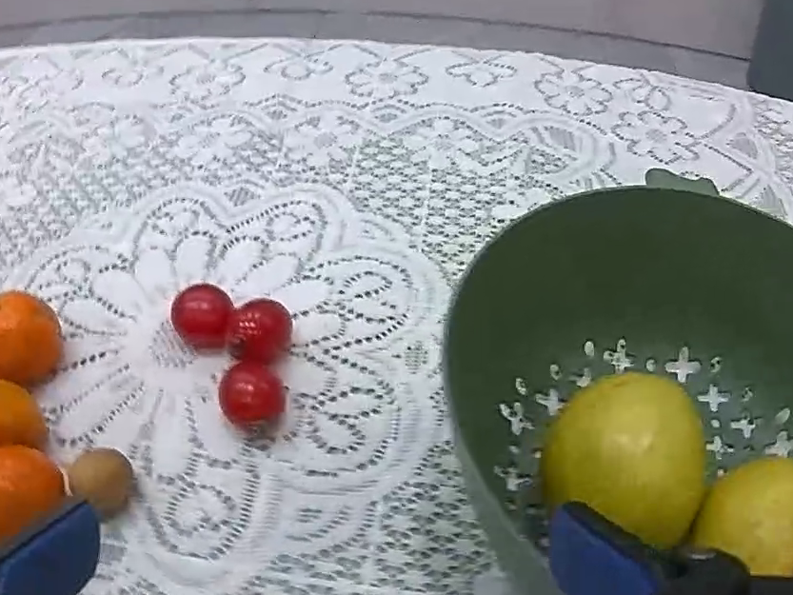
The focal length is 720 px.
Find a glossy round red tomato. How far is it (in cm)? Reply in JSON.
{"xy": [249, 389], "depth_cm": 29.4}
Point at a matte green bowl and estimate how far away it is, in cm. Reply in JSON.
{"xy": [704, 291], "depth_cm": 28.8}
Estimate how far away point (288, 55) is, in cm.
54.1
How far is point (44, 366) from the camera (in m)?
0.323
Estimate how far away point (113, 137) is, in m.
0.480
